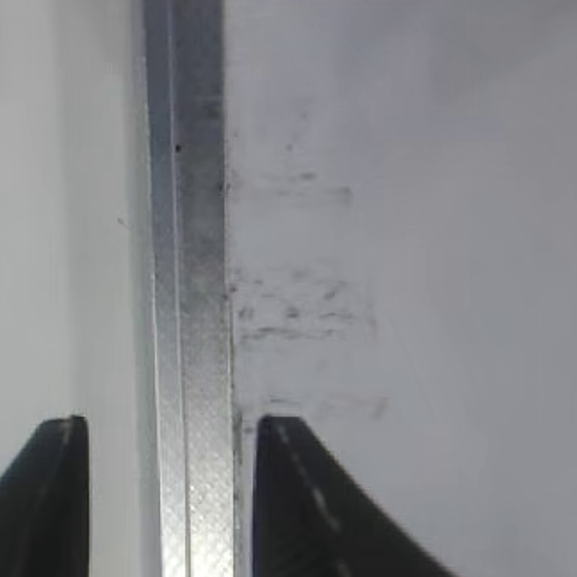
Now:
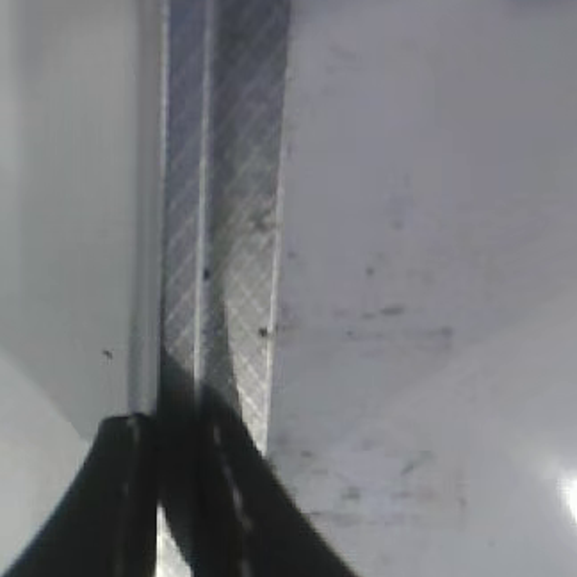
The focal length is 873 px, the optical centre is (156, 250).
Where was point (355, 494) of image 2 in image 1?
[295, 313]
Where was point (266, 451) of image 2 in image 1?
[228, 279]
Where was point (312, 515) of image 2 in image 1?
[266, 330]
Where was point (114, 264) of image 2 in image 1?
[118, 146]
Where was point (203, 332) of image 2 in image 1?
[179, 189]
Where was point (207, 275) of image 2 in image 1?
[178, 148]
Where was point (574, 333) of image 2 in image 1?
[438, 192]
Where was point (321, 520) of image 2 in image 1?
[272, 334]
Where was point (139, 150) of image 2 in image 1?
[131, 67]
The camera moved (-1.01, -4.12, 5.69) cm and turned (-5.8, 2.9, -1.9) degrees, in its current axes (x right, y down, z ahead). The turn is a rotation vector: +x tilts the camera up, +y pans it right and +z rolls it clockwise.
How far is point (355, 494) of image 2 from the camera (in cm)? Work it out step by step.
Match in image 1: (295, 313)
Lens distortion: small
With the camera's turn undone = (295, 313) rotated by (5.8, -2.9, 1.9) degrees = (249, 228)
Parallax in y = 228 - 494 = -266 px
Pixels from centre = 228 - 250 = -22 px
Depth = (focal length × move down - pixels from centre × move ahead) / parallax = (873 × (-4.12) - (-22) × 5.69) / (-266) = (-3596.76 - (-125.18)) / (-266) = -3471.58 / (-266) = 13.1 cm
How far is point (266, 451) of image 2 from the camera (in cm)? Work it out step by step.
Match in image 1: (228, 279)
Lens distortion: small
With the camera's turn undone = (228, 279) rotated by (5.8, -2.9, 1.9) degrees = (184, 192)
Parallax in y = 192 - 451 = -259 px
Pixels from centre = 192 - 250 = -58 px
Depth = (focal length × move down - pixels from centre × move ahead) / parallax = (873 × (-4.12) - (-58) × 5.69) / (-259) = (-3596.76 - (-330.02)) / (-259) = -3266.74 / (-259) = 12.6 cm
